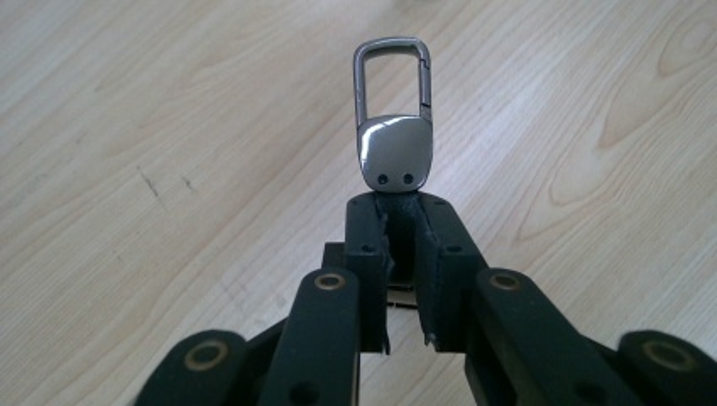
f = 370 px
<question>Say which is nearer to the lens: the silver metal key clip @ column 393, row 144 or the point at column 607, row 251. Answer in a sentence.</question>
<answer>Comparing the silver metal key clip @ column 393, row 144 with the point at column 607, row 251, the nearer to the camera is the silver metal key clip @ column 393, row 144.</answer>
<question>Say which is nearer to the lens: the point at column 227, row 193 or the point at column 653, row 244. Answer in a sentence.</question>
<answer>Comparing the point at column 227, row 193 with the point at column 653, row 244, the nearer to the camera is the point at column 653, row 244.</answer>
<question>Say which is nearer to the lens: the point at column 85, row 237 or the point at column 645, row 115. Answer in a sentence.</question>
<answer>Comparing the point at column 85, row 237 with the point at column 645, row 115, the nearer to the camera is the point at column 645, row 115.</answer>
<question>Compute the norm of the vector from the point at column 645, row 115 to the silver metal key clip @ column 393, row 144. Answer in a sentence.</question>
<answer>Measured in 3D, the distance from the point at column 645, row 115 to the silver metal key clip @ column 393, row 144 is 17.4 cm.</answer>
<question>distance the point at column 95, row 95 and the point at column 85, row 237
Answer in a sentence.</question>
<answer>As the crow flies, the point at column 95, row 95 to the point at column 85, row 237 is 10.9 cm.</answer>
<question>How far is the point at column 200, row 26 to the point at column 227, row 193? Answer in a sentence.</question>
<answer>The Euclidean distance from the point at column 200, row 26 to the point at column 227, row 193 measures 13.8 cm.</answer>
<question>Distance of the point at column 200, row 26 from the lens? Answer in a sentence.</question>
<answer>The camera sees the point at column 200, row 26 at a depth of 27.3 cm.</answer>
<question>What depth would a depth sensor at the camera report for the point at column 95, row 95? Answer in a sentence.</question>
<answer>The point at column 95, row 95 is at a depth of 27.2 cm.</answer>
